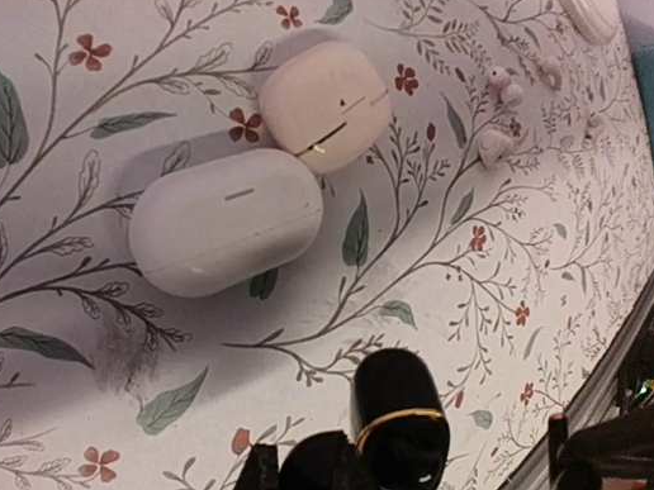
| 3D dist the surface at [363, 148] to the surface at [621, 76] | 49 centimeters |
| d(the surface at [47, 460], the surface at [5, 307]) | 5 centimeters |
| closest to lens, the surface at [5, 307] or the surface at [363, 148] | the surface at [5, 307] |
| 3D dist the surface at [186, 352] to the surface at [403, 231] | 11 centimeters |
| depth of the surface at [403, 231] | 20 centimeters |
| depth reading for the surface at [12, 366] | 11 centimeters |
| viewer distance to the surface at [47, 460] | 11 centimeters |
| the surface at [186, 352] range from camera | 14 centimeters |
